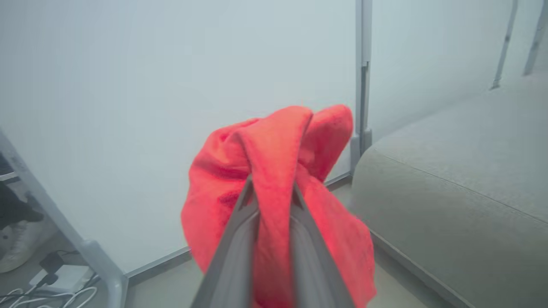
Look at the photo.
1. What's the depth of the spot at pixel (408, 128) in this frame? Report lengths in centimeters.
57.5 cm
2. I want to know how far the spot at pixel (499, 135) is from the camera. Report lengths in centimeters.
41.8 cm
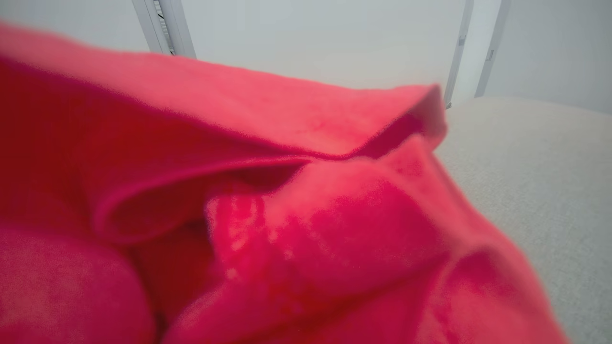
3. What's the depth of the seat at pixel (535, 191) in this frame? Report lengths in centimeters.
27.1 cm
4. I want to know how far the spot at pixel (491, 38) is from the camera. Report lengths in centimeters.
78.0 cm
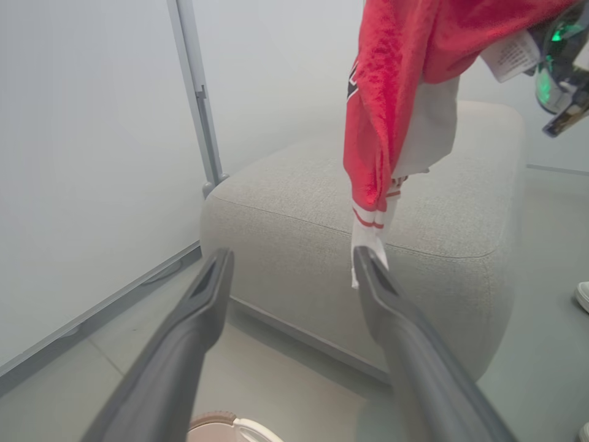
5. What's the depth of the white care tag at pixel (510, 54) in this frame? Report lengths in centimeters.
15.3 cm
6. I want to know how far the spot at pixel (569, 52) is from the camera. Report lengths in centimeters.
13.7 cm
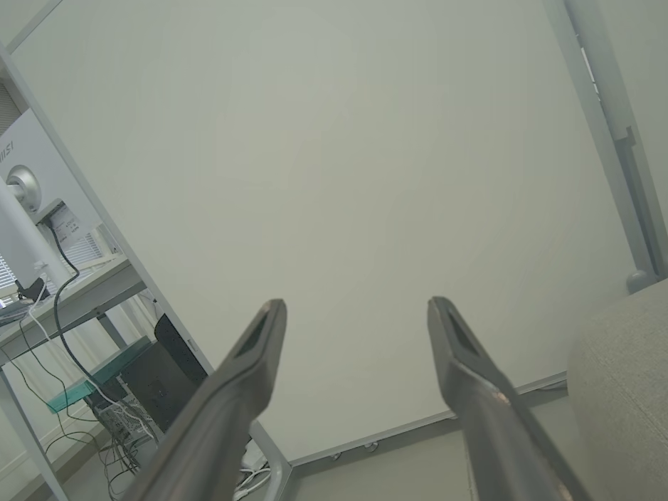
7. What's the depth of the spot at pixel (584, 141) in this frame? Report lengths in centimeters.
62.1 cm
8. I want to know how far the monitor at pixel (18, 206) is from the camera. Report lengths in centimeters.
84.0 cm
